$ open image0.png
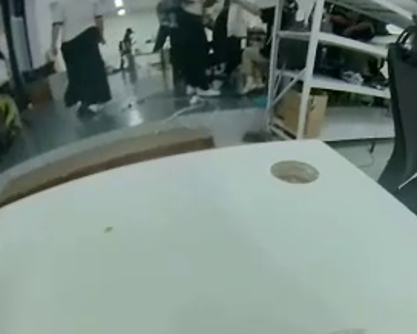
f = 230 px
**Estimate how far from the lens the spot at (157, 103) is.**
2.84m

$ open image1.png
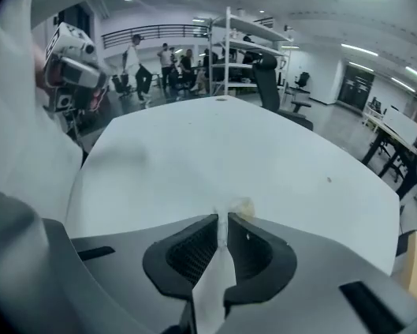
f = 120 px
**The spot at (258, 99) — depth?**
2.72m

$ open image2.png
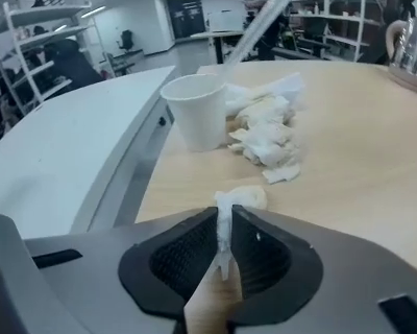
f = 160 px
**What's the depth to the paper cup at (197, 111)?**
0.14m

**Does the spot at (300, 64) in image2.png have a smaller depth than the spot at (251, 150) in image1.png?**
no

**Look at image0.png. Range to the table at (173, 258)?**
0.18m

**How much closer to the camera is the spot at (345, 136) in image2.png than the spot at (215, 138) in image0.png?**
2.27m

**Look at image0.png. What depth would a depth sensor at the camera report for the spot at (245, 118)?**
2.48m

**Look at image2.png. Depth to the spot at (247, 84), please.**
0.29m

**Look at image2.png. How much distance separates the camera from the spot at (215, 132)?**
0.17m

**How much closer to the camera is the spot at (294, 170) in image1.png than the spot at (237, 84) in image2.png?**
0.13m

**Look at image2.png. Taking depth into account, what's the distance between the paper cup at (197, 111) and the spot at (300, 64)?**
0.42m

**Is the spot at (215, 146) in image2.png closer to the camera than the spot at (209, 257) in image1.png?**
no

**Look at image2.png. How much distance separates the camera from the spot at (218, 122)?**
0.16m

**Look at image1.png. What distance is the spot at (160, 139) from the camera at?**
0.28m

